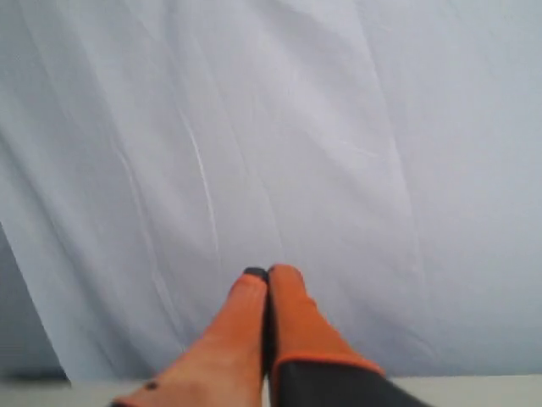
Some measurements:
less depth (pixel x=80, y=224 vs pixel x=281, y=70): pixel x=281, y=70
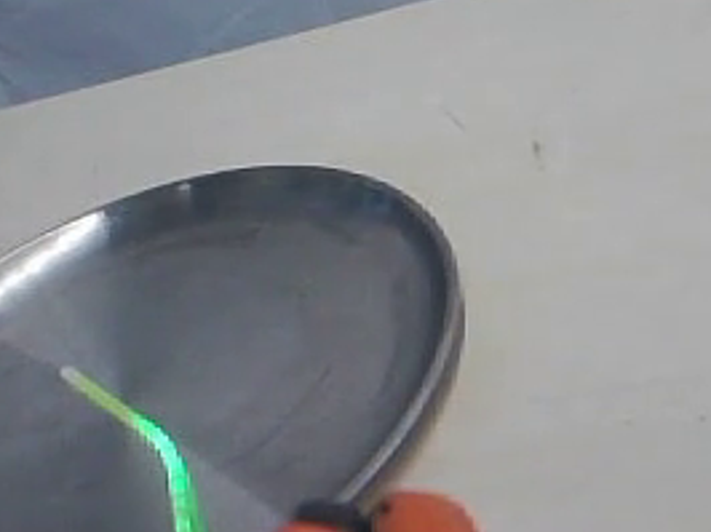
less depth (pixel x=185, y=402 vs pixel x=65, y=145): pixel x=185, y=402
